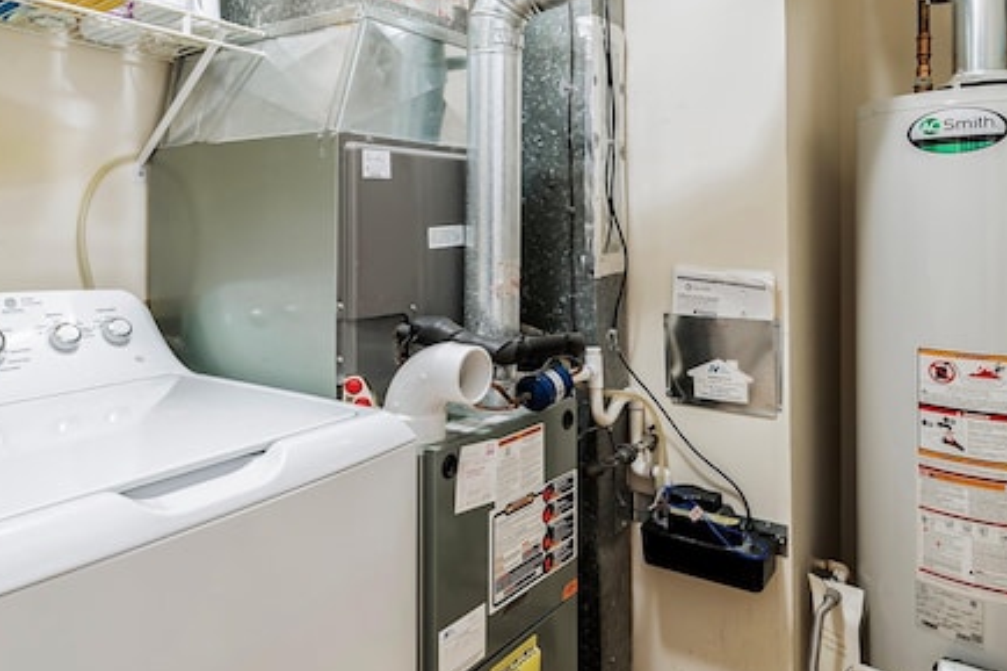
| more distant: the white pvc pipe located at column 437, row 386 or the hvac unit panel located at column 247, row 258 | hvac unit panel |
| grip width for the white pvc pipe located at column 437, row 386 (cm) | 9 |
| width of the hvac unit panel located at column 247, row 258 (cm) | 42 |
